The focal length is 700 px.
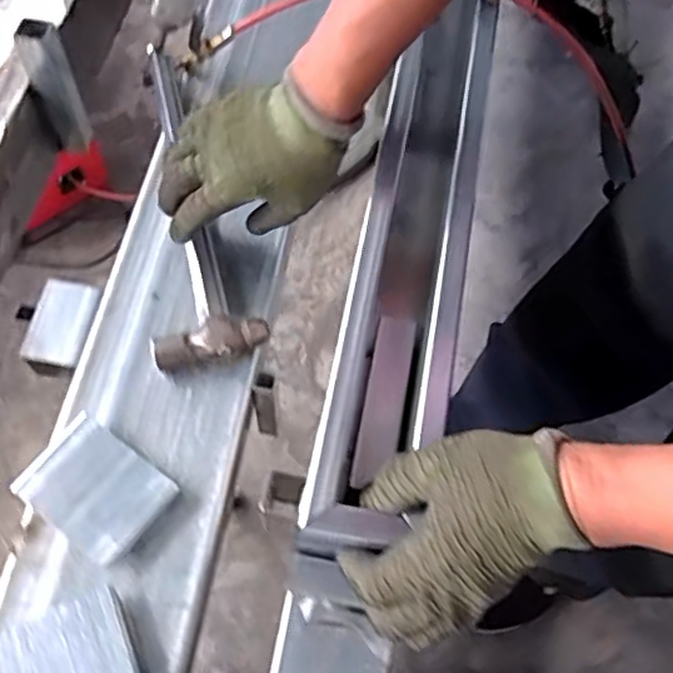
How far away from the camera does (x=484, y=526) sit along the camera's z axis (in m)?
0.388

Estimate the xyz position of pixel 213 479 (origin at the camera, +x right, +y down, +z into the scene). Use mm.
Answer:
(-98, 114, 562)

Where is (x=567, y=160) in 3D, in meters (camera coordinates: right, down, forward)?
(0.529, -0.403, 1.615)

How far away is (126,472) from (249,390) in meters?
0.118

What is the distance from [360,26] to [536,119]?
4.278ft

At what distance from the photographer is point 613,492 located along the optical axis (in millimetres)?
368

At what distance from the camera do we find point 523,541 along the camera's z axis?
0.399 meters

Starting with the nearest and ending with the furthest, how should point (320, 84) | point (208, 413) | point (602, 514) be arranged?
point (602, 514) < point (320, 84) < point (208, 413)

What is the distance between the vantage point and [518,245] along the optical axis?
4.974 feet

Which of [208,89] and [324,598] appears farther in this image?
[208,89]

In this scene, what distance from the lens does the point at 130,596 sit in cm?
52.2

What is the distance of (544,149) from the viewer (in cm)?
163.5

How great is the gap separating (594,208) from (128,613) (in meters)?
1.338

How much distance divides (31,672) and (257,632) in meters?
0.720

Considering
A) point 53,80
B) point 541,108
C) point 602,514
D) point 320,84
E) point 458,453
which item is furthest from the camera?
point 541,108

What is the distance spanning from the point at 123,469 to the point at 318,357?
2.788ft

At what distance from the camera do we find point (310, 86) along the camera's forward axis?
0.509 meters

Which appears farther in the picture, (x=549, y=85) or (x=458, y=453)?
(x=549, y=85)

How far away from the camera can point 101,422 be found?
566 millimetres

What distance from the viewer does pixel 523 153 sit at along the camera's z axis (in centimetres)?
163.1

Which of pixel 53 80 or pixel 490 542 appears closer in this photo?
pixel 490 542

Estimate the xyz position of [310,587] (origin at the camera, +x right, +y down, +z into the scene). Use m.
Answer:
(-0.018, 0.176, 0.495)

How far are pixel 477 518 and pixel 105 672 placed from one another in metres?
0.281
